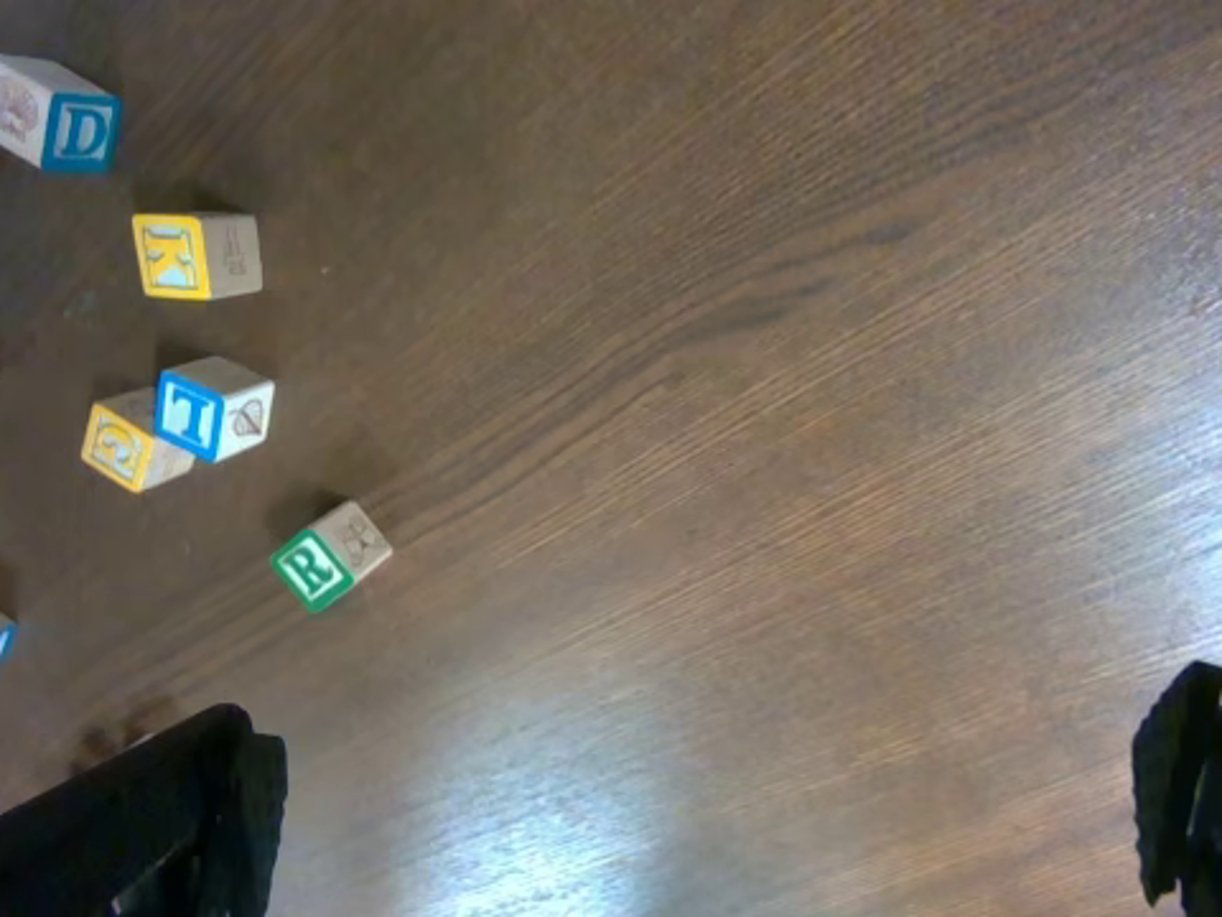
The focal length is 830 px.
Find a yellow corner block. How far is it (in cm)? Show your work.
Location: (169, 233)
Edges: (166, 216), (178, 299)
Span in pixels = sqrt((178 - 166)**2 + (299 - 216)**2) = 84 px
Actual span ~ 3.1 cm
Depth = focal length * actual span / span in pixels = 830 * 3.1 / 84 = 30.6 cm
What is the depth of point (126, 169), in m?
0.336
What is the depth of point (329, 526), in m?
0.342
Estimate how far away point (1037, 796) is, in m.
0.331
